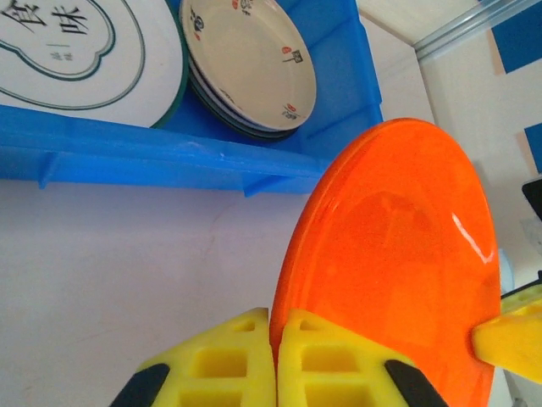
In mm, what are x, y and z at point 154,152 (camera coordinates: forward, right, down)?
(148, -52, -23)

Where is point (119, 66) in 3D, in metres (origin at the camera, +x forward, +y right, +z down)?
(0.220, -0.101, -0.091)

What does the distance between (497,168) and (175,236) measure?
64.4 centimetres

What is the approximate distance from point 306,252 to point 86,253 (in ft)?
0.58

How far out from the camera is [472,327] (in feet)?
0.54

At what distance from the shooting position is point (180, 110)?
26.9 centimetres

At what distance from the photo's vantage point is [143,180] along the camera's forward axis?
0.22 metres

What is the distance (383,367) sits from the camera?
61 millimetres

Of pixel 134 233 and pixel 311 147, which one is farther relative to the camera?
pixel 311 147

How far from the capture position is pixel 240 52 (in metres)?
0.31

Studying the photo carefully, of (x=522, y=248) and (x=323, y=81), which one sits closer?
(x=323, y=81)

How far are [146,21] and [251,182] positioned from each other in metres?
0.14

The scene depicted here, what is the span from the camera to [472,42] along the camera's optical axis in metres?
0.66

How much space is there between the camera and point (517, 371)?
149 millimetres

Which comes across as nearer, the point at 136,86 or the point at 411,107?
the point at 136,86

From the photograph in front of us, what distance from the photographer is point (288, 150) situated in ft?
1.13

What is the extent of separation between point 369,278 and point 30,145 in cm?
14.0
